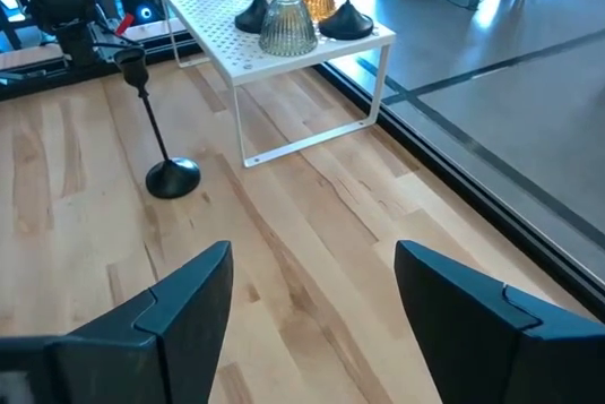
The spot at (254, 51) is 136mm above the tabletop.
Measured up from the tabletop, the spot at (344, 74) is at 17mm.
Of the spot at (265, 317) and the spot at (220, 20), the spot at (220, 20) is higher.
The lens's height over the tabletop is 334mm.
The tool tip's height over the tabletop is 241mm.
